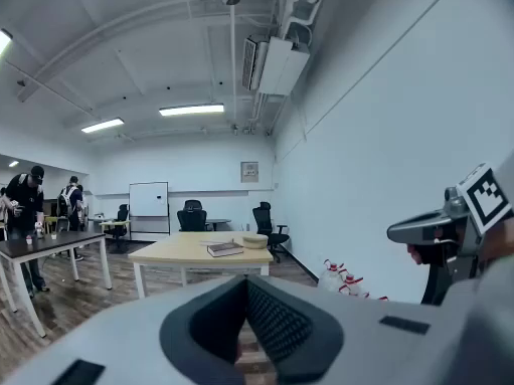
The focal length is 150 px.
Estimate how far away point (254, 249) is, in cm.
110.6
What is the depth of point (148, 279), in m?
1.883
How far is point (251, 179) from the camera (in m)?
3.922
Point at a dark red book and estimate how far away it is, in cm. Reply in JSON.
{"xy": [224, 250], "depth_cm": 98.1}
